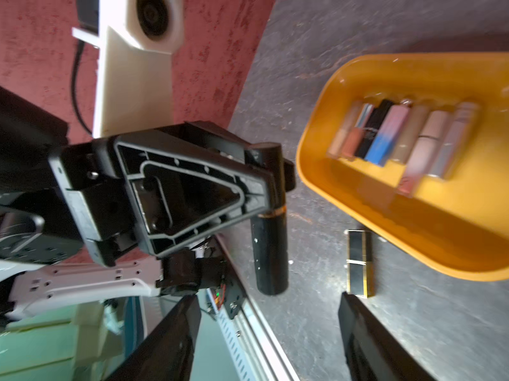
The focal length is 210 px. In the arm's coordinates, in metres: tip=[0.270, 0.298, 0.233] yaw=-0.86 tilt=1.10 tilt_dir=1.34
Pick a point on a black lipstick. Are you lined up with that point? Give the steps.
Black lipstick: at (269, 251)
Spot straight below the gripper: (423, 286)
Gap right in the picture: about -0.007 m
Gap up in the picture: about 0.024 m
Picture right, in the arm's axes = (cos(yaw), sin(yaw)) = (cos(-0.86), sin(-0.86)) = (0.652, -0.758)
Picture up, in the arm's axes = (-sin(yaw), cos(yaw)) = (0.758, 0.652)
Move = gap right * picture right + gap up * picture up = -0.007 * (0.652, -0.758) + 0.024 * (0.758, 0.652) = (0.014, 0.021) m
Goal = tip + move = (0.270, 0.298) + (0.014, 0.021) = (0.284, 0.319) m
Distance to move = sqrt(0.014^2 + 0.021^2) = 0.025 m
Lined up (within 0.02 m)? 0.025 >= 0.02, so no
